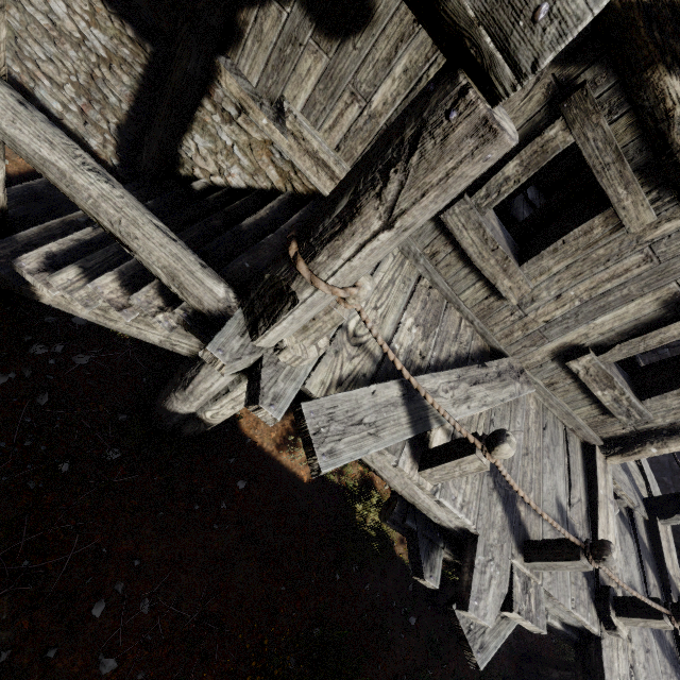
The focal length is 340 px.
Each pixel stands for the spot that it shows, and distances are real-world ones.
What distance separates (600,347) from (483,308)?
1.39 m

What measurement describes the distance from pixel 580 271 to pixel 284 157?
11.2 feet

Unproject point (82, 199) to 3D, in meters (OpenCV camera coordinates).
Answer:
(-1.57, -0.86, 2.08)

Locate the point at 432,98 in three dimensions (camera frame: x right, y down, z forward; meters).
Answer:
(0.36, -0.94, 1.32)

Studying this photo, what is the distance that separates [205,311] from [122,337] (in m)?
2.47

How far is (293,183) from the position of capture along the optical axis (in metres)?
3.90

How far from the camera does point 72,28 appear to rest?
3666mm

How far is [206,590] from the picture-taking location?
3.67 meters

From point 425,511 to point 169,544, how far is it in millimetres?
2740

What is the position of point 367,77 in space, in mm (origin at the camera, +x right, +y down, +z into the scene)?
(246, -2385, 3084)

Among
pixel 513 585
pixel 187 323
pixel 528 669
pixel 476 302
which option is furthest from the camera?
pixel 528 669

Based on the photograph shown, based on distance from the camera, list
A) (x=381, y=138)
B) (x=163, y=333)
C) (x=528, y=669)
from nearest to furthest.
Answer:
1. (x=381, y=138)
2. (x=163, y=333)
3. (x=528, y=669)

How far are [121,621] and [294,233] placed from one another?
390cm

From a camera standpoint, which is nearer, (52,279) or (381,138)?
(381,138)

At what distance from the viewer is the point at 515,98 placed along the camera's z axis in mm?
2842

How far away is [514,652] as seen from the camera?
5.63 metres

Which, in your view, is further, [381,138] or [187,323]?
[187,323]

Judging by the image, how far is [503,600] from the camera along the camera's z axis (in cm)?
289

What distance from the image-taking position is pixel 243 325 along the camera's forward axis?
91.0 inches

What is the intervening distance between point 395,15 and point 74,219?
341cm

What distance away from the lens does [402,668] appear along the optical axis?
452cm

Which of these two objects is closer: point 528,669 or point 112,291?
point 112,291

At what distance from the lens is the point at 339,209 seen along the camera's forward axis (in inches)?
64.3
